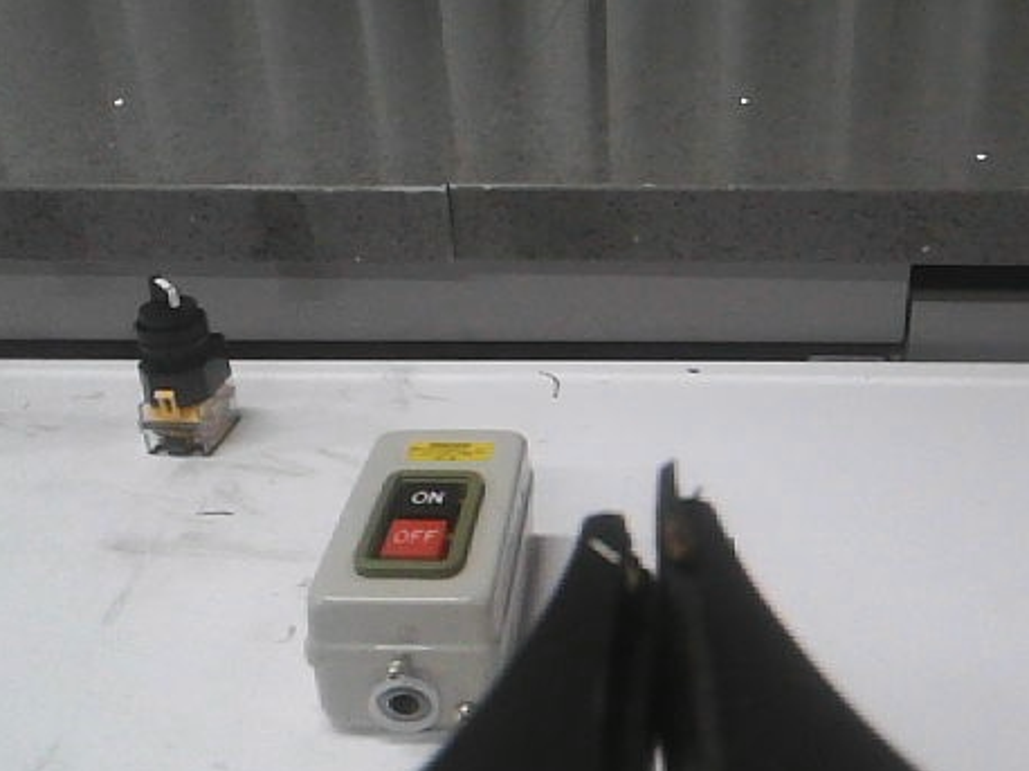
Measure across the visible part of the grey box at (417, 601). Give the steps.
Real span ≈ 10.7 cm
Edge pixels: (415, 738), (421, 430)
Span in pixels = √((421 − 415)² + (738 − 430)²) = 308 px
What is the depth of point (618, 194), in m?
0.52
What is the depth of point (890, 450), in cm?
48.3
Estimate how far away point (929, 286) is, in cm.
54.8
